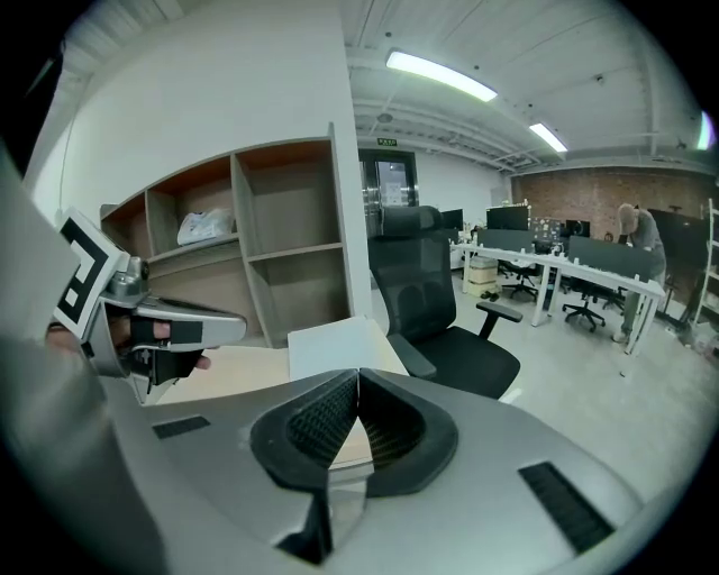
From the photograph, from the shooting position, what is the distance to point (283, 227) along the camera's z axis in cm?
48.9

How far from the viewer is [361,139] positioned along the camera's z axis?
2536 millimetres

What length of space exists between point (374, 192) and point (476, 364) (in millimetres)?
3417

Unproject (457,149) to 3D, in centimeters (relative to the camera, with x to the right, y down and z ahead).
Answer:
(210.6, -293.1, 269.6)

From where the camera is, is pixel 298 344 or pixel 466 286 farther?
pixel 466 286

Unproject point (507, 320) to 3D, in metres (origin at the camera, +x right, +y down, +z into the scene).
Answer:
(1.768, 0.395, 1.615)

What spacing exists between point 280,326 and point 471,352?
0.868 m

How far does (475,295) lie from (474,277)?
11.37 inches

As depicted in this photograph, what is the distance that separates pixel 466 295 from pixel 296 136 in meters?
2.872

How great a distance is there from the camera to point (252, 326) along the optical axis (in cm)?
55.2

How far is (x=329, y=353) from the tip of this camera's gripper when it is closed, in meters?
0.288

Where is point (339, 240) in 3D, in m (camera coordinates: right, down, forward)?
(-0.051, -0.126, 0.444)

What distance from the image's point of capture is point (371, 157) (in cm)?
291.1

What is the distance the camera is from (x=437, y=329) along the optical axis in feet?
3.037

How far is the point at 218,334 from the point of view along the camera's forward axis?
4.83 inches

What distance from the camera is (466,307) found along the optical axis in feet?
6.899

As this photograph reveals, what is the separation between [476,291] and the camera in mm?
2337

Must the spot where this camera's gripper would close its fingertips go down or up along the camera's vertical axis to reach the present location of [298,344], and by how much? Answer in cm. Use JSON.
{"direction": "down", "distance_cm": 9.3}

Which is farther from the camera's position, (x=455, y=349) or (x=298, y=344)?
(x=455, y=349)

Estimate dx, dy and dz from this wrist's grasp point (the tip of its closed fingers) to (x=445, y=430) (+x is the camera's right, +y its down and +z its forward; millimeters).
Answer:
(35, -7, -66)

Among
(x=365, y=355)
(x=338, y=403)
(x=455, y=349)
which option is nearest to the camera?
(x=338, y=403)

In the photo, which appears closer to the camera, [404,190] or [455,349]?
[455,349]

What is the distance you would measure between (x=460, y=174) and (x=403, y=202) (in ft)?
5.315

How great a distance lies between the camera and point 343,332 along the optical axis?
1.377 ft

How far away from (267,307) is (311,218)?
30.8 centimetres

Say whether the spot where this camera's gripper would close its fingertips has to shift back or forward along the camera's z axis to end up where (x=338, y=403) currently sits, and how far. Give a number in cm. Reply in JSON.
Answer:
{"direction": "back", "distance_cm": 2.6}

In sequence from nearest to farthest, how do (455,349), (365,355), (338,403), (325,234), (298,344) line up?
(338,403)
(365,355)
(298,344)
(325,234)
(455,349)
